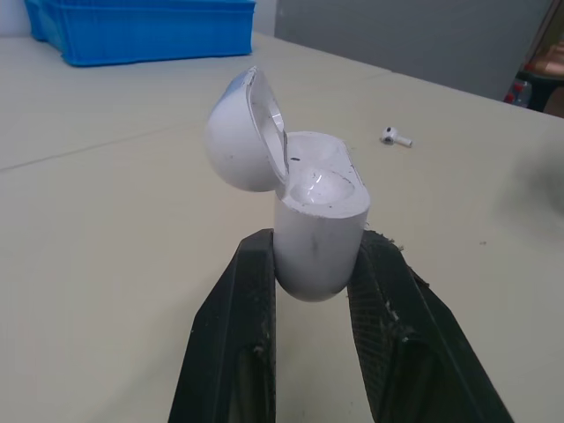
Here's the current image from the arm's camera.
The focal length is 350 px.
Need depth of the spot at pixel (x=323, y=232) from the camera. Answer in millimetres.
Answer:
Close to 71 mm.
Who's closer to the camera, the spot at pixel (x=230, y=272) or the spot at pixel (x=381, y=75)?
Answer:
The spot at pixel (x=230, y=272) is nearer.
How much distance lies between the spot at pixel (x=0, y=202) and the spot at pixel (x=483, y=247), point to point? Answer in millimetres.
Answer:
298 mm or so.
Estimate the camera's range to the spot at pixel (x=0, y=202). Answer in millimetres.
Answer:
Around 204 mm.
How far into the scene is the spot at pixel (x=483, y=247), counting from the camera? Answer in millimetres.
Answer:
About 219 mm.
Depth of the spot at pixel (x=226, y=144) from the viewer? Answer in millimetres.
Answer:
Around 68 mm.
